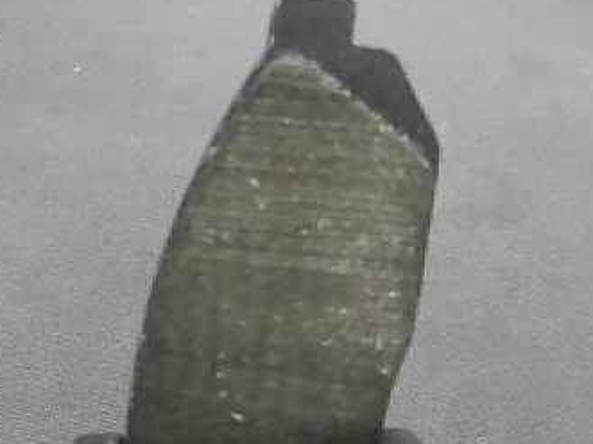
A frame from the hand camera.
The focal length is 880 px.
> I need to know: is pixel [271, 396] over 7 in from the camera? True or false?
false
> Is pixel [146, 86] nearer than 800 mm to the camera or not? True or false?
true
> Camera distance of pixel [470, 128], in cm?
61.6 cm
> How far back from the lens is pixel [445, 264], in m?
0.511 m
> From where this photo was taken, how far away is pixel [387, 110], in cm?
11.5 cm
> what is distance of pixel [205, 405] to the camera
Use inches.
4.6 in
